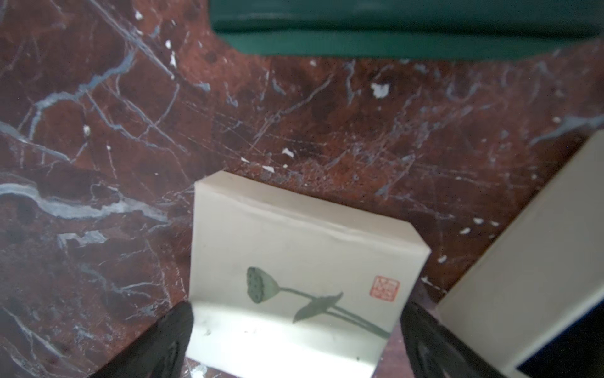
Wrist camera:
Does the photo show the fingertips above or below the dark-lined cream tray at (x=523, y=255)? below
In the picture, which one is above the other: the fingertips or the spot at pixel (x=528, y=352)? the fingertips
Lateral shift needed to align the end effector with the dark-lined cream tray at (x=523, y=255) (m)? 0.080 metres to the right
